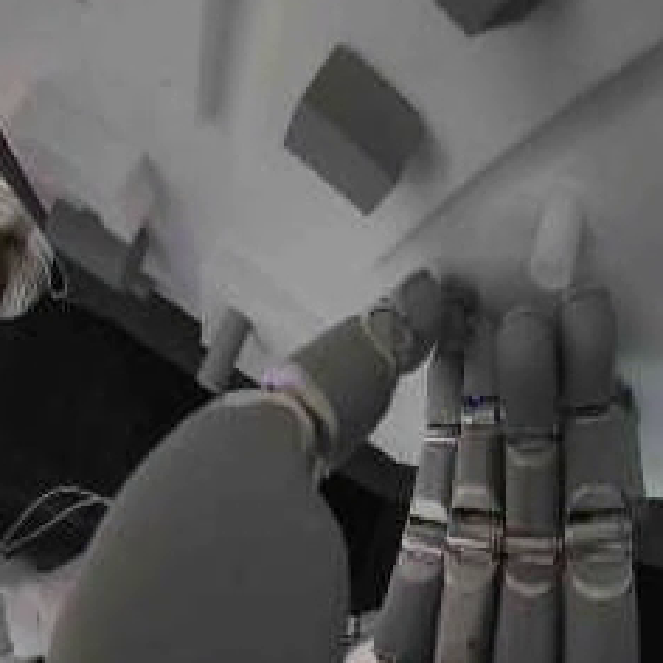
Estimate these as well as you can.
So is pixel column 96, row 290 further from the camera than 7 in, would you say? Yes.
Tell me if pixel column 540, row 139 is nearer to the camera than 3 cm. No.
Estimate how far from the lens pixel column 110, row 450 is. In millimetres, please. 867 mm.
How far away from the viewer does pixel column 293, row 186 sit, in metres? 0.115 m.
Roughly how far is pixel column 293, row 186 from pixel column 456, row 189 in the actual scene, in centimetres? 5.2 cm.
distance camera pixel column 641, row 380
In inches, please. 3.8 in.
